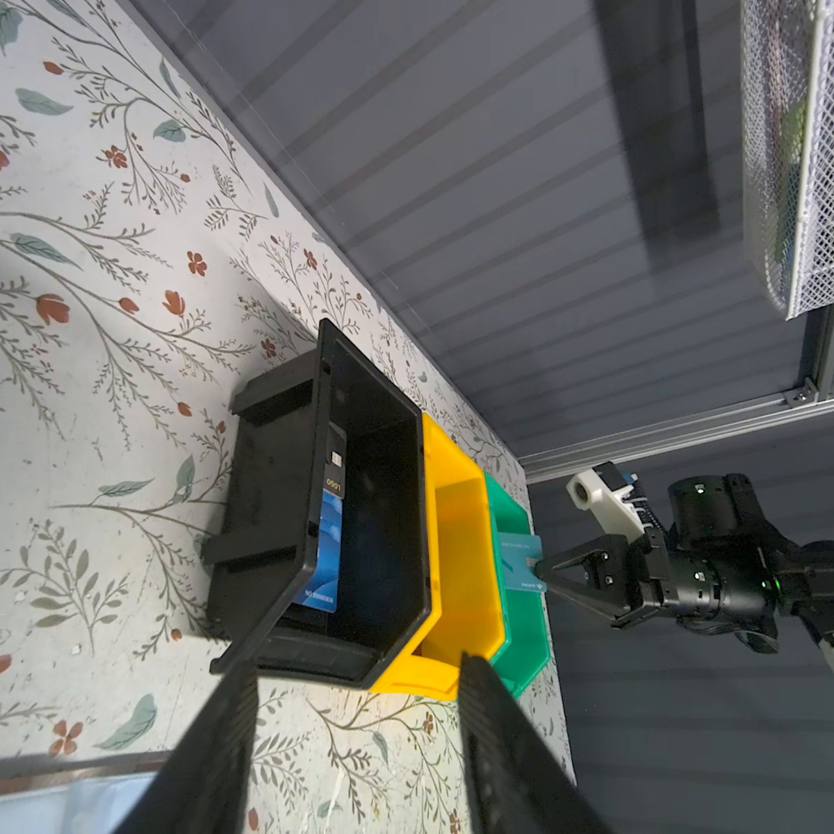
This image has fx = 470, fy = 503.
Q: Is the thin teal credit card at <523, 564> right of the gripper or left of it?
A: right
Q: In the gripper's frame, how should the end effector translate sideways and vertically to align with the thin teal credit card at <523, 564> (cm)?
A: 16.2 right, then 23.3 down
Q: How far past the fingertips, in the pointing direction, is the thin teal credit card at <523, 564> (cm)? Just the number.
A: 27.8
